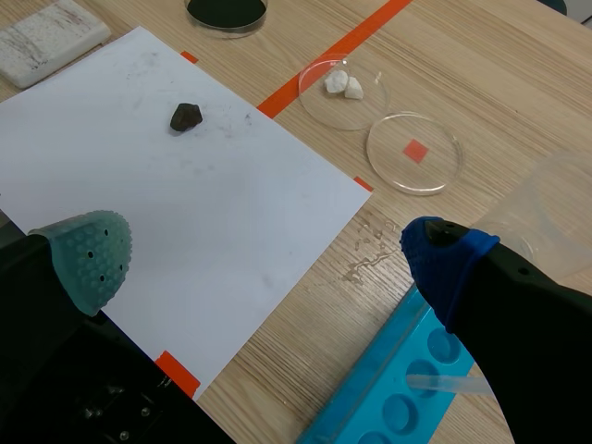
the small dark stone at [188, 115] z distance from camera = 31.3 centimetres
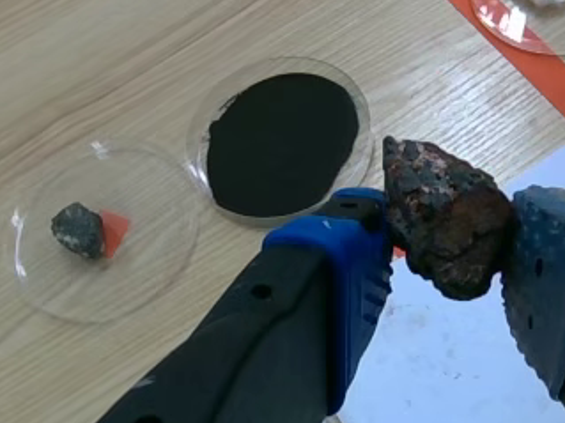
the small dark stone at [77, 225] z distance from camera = 30.5 centimetres
